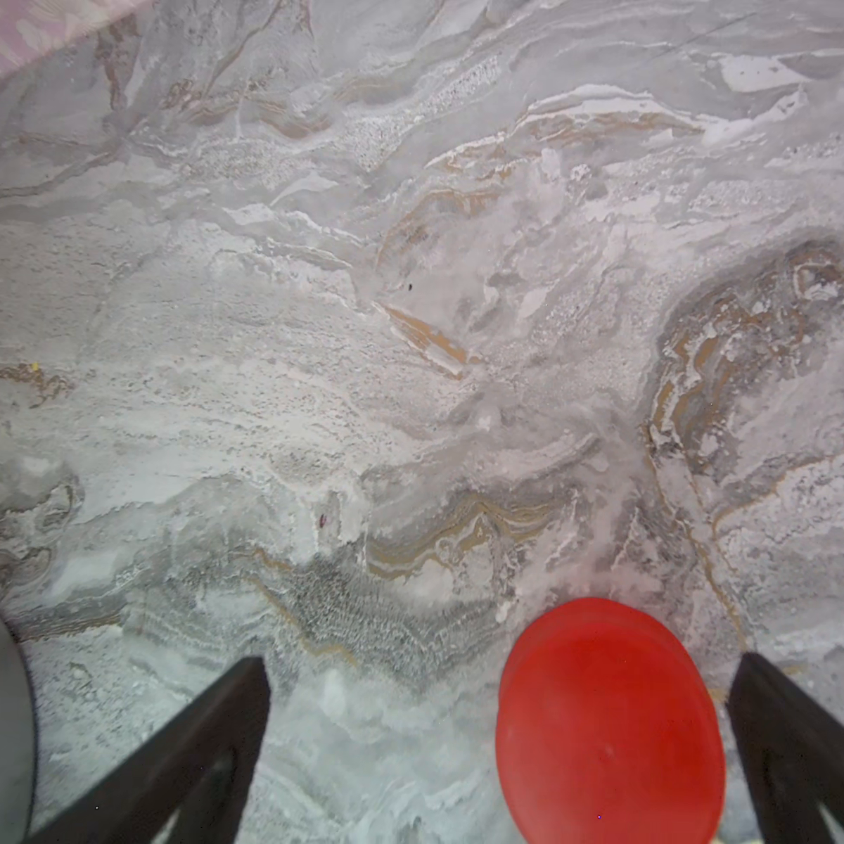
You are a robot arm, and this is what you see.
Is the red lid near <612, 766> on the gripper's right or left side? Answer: Right.
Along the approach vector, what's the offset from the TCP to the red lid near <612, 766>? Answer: 1.6 centimeters more.
